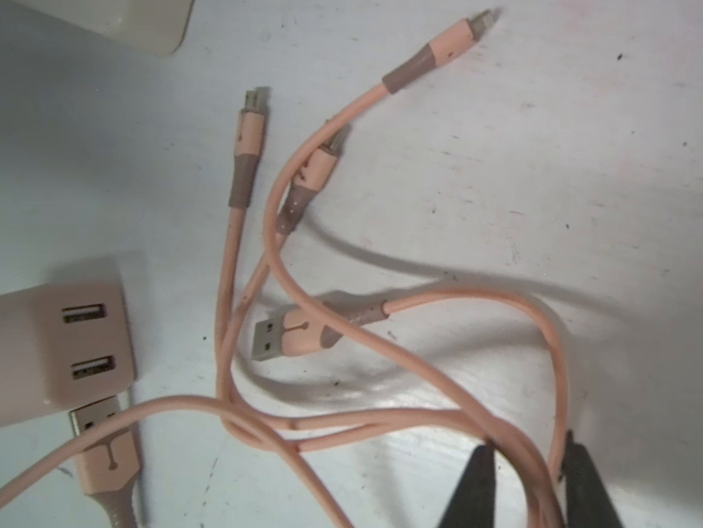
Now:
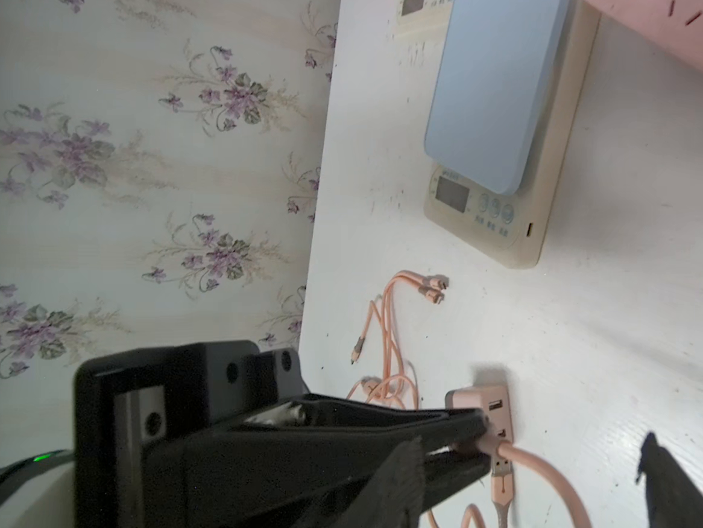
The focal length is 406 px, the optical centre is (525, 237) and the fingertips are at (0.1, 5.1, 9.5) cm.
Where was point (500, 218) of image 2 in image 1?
out of view
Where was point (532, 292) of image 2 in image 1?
[175, 99]
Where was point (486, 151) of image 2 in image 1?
out of view
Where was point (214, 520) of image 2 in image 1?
out of view
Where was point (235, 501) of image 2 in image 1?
out of view
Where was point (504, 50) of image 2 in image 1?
out of view
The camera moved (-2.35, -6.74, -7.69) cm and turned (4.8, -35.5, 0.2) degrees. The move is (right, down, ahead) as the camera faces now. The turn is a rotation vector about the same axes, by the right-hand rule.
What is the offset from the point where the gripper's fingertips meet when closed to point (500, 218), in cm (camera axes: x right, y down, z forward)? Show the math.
In image 1: out of view, so can't triangulate
Estimated depth ≈ 27.9 cm
Right of the camera = (x − centre x) × depth ÷ focal length = (500 − 525) × 27.9 ÷ 406 = -1.7 cm
Down from the camera = (y − centre y) × depth ÷ focal length = (218 − 237) × 27.9 ÷ 406 = -1.3 cm
Offset = (right, down, depth) − fingertips = (-1.7, -1.3, 27.9) − (0.1, 5.1, 9.5) = (-1.8, -6.4, 18.4) cm
Between the fingers? no
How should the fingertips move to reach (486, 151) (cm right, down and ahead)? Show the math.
In image 1: out of view, so can't triangulate
Estimated depth ≈ 27.3 cm
Right of the camera ≈ -2.6 cm
Down from the camera ≈ -5.4 cm
Offset = (right, down, depth) − fingertips = (-2.6, -5.4, 27.3) − (0.1, 5.1, 9.5) = (-2.7, -10.5, 17.8) cm
Between the fingers? no
